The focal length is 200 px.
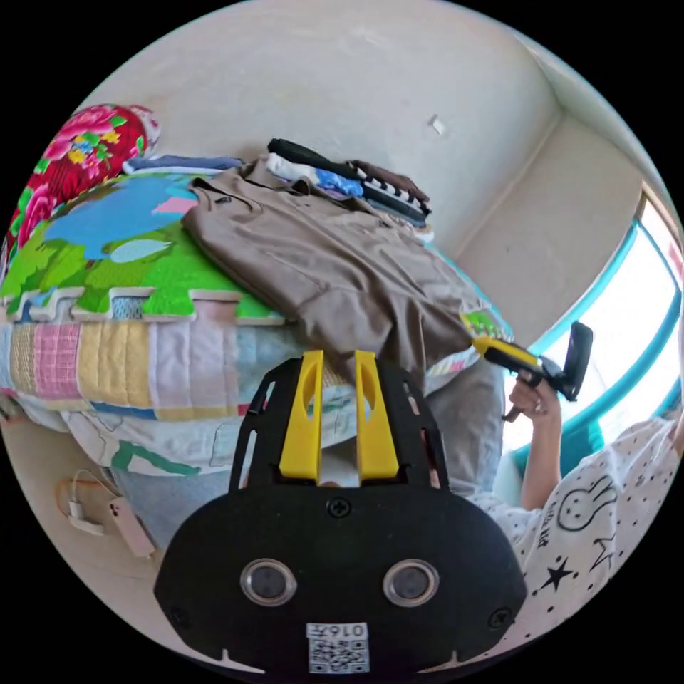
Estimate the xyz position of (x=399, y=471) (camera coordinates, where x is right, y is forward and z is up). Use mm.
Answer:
(19, 61, -43)

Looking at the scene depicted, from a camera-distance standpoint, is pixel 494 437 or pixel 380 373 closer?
pixel 380 373

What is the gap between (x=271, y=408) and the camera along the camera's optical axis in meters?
0.081

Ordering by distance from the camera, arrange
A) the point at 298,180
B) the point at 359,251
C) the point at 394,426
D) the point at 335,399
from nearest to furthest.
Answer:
the point at 394,426 < the point at 335,399 < the point at 359,251 < the point at 298,180

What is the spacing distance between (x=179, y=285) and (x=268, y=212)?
0.220 meters

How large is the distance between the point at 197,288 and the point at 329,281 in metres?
0.122

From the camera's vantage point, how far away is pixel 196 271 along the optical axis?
0.138 meters

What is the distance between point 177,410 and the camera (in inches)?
4.88

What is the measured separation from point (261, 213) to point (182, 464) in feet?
1.106

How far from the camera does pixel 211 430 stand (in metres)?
0.168

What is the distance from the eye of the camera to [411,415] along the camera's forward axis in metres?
0.079

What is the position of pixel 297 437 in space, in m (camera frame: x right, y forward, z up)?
(-0.018, 0.071, -0.033)

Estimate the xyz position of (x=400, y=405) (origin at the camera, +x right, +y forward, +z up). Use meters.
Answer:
(0.024, 0.083, -0.024)

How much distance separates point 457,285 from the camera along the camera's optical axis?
0.515 meters

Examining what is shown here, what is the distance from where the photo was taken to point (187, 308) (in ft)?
0.391

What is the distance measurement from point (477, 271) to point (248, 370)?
1903 millimetres

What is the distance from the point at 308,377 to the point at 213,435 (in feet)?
0.501

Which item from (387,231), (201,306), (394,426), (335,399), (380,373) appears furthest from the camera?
(387,231)

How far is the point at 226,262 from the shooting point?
0.150 meters

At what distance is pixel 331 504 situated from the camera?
4.7 cm

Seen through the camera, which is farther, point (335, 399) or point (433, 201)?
point (433, 201)

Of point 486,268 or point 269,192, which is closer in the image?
point 269,192

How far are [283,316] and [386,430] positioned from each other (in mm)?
127
